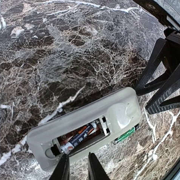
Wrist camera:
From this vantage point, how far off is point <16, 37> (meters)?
Approximately 0.115 m.
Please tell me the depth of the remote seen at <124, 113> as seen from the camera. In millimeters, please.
Around 136 mm.
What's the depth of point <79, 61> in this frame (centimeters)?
14.2 cm, roughly.
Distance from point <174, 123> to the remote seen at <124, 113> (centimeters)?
Just about 16.0 cm.
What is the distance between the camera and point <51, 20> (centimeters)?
Somewhere near 13.2 cm.
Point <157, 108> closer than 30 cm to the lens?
Yes.
